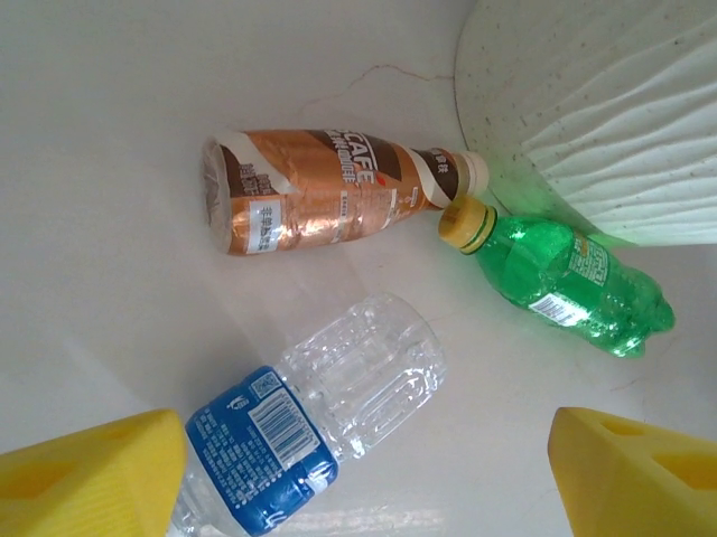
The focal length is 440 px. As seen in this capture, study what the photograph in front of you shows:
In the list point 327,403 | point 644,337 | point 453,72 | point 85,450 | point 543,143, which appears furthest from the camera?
point 453,72

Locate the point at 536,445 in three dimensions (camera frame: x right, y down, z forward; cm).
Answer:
(12.2, 12.3, 30.2)

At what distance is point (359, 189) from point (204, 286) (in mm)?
98

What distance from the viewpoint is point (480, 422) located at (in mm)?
287

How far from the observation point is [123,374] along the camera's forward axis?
0.218 meters

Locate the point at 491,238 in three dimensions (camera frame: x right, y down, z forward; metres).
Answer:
(0.076, -0.017, 0.254)

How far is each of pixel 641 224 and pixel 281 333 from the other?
20.6 cm

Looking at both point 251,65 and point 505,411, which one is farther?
point 505,411

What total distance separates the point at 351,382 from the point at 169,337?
0.099 m

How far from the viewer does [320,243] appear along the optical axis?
0.212 m

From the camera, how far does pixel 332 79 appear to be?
26.9cm

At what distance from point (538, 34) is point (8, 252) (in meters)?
0.279

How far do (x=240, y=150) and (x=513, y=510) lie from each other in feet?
0.926

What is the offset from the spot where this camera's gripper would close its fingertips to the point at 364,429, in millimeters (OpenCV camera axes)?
(1, 39, 108)

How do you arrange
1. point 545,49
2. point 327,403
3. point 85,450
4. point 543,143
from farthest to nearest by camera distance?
point 543,143, point 545,49, point 327,403, point 85,450

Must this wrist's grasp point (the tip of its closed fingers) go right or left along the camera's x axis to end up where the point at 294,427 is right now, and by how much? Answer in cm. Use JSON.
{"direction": "left", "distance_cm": 2.9}

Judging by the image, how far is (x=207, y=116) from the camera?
24.2 centimetres

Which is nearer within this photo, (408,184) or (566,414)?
(566,414)

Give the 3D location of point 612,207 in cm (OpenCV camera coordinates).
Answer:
(13.7, -3.3, 23.7)

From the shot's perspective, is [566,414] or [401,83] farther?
[401,83]

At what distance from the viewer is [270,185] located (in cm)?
18.9

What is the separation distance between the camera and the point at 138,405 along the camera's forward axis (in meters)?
0.219

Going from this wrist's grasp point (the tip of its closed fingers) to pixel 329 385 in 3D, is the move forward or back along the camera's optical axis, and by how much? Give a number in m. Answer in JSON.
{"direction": "forward", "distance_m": 0.102}

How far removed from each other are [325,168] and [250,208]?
4.0 centimetres

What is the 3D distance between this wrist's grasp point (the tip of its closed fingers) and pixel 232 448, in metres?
0.109

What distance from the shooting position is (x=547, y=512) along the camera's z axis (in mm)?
301

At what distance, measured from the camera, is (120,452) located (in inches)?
2.85
